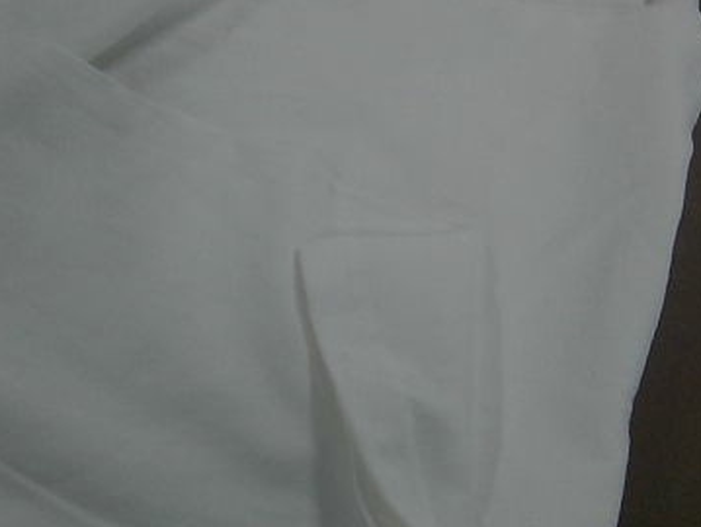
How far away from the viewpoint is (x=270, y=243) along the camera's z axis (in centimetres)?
30.5

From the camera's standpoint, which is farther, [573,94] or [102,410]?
[573,94]

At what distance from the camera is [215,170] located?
12.40 inches

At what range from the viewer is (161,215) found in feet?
1.004

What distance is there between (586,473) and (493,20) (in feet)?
0.574

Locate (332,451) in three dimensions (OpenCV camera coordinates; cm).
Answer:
(-0.5, 5.8, 28.0)

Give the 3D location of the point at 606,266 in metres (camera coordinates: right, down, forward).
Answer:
(0.085, 0.001, 0.303)

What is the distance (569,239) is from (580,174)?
0.026 m

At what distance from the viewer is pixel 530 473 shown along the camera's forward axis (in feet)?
0.921

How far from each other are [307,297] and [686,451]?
13.4 centimetres

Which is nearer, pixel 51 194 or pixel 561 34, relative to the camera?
pixel 51 194

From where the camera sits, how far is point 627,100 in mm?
332

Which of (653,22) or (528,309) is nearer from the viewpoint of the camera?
(528,309)

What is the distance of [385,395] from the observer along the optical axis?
0.286 m

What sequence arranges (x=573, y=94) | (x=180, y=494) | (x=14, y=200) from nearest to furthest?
(x=180, y=494), (x=14, y=200), (x=573, y=94)

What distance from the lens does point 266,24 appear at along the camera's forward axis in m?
0.340

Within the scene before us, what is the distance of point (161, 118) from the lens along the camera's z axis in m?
0.320

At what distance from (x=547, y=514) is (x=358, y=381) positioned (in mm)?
70

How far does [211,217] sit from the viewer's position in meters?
0.307

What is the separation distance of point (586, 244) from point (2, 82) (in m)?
0.213

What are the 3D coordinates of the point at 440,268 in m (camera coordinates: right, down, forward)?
(0.030, 0.002, 0.306)

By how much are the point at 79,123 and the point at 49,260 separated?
52 mm

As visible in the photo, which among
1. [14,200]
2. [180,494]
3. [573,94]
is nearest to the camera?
[180,494]
